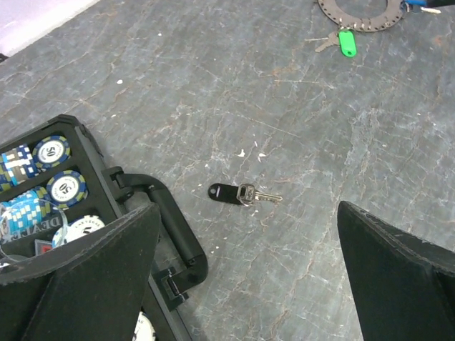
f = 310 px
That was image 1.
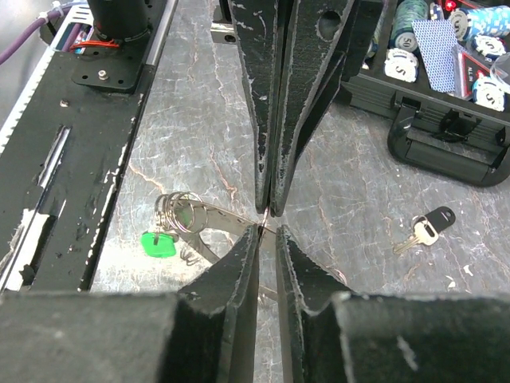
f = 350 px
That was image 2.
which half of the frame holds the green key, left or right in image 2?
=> Left
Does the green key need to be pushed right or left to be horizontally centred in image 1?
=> Left
